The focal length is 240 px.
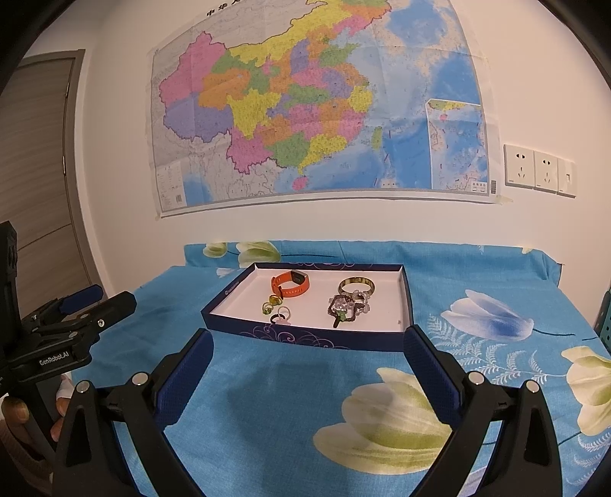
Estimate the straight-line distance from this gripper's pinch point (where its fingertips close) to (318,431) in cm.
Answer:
12.6

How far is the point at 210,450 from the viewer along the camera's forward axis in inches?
6.09

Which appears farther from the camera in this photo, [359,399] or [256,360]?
[256,360]

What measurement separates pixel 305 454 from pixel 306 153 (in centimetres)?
50.1

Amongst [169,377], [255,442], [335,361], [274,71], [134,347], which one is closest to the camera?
[169,377]

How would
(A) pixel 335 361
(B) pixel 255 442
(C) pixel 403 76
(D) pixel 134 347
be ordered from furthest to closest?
(C) pixel 403 76 → (D) pixel 134 347 → (A) pixel 335 361 → (B) pixel 255 442

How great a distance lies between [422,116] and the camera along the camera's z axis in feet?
1.153

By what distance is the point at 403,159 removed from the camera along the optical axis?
40.3 centimetres

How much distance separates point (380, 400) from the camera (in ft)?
0.646

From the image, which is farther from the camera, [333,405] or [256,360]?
[256,360]

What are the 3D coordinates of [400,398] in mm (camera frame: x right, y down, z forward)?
(93, 134, 193)

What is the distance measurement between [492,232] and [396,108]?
0.331m

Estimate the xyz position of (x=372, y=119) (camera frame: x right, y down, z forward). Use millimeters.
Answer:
(130, -285, 386)

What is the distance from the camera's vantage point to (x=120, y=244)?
839mm

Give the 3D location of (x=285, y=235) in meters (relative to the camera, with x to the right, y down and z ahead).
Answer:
(-0.052, -0.068, 0.553)

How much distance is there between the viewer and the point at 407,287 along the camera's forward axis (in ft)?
1.114

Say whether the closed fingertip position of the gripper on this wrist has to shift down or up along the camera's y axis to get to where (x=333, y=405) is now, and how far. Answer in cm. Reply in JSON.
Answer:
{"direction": "down", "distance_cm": 10.3}

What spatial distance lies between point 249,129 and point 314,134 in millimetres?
160

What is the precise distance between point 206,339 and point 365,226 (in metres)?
0.439

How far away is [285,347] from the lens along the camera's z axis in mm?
290

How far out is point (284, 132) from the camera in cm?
45.0

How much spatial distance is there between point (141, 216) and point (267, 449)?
0.873 m

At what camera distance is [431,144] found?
0.371 meters

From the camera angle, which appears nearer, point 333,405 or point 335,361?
point 333,405

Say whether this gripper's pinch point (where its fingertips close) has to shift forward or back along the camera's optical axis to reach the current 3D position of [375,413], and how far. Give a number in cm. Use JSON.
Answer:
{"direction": "forward", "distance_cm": 5.6}

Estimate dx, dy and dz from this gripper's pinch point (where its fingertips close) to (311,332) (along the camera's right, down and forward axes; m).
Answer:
(0.004, 0.045, 0.146)

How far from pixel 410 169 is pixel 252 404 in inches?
18.47
